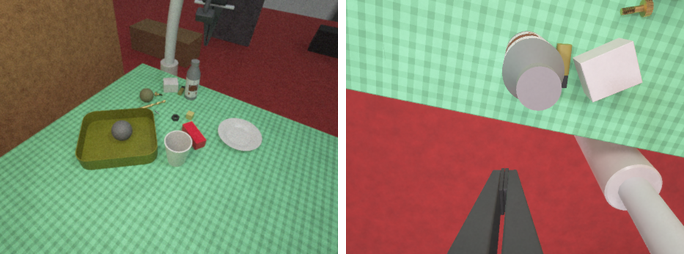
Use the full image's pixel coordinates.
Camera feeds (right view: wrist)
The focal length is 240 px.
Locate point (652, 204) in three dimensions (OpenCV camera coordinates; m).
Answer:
(0.177, 0.100, 0.309)

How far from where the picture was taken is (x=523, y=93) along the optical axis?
159 mm

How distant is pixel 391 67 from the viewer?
310mm

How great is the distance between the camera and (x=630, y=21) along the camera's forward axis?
288mm

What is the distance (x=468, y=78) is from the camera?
12.50 inches

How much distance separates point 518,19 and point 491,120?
81.8 centimetres

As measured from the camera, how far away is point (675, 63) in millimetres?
310

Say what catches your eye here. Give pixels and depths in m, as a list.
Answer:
- plug (566, 57): 0.291 m
- box (609, 69): 0.272 m
- bolt (641, 8): 0.270 m
- bottle (533, 77): 0.154 m

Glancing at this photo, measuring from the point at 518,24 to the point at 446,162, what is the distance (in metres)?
1.00

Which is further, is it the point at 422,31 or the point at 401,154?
the point at 401,154

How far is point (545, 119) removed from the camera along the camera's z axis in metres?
0.34

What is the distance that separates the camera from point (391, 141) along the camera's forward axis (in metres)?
1.13

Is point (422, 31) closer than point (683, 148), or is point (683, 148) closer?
point (422, 31)

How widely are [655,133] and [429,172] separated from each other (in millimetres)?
1085

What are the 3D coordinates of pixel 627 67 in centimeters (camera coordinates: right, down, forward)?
(12.8, -6.8, 27.1)

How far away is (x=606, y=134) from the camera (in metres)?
0.35

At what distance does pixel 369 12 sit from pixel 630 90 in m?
0.34
